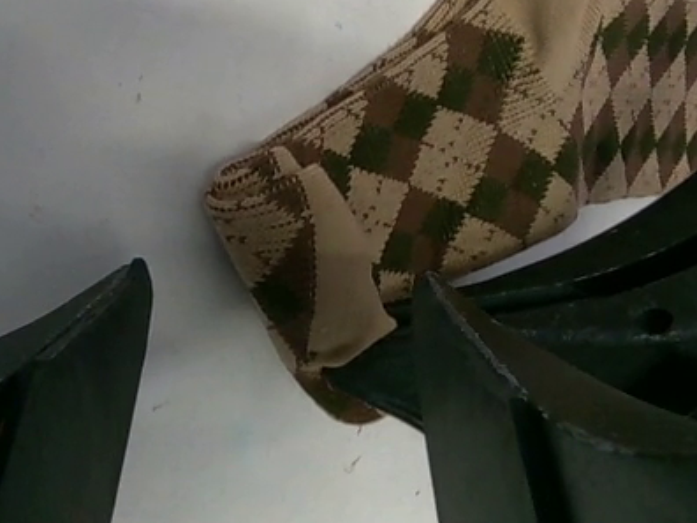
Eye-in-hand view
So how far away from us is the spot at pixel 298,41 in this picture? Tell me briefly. 160 mm.
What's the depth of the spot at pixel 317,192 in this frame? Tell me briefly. Its depth is about 162 mm.
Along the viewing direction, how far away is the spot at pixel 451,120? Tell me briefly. I'd say 192 mm.
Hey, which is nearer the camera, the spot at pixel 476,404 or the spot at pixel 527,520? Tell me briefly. The spot at pixel 527,520 sits closer.
